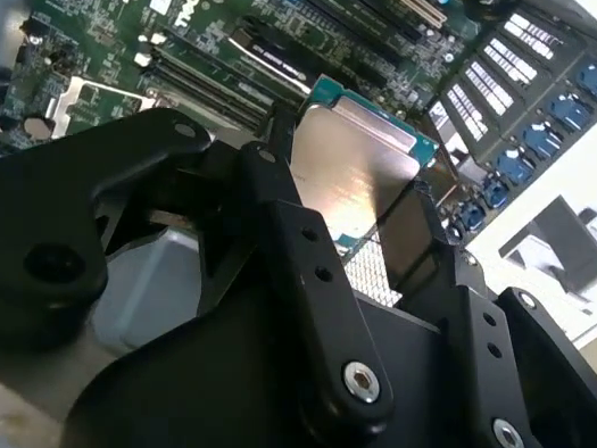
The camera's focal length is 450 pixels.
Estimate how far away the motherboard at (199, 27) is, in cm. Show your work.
Real size ≈ 33.5 cm
Opposite edges: (23, 27), (483, 27)
Size in the image = 483 − 23 = 460 px
Depth = focal length × real size ÷ size in the image = 450 × 33.5 ÷ 460 = 32.8 cm
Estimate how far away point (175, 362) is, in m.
0.062
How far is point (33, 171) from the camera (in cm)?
7.3
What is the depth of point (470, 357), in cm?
8.0
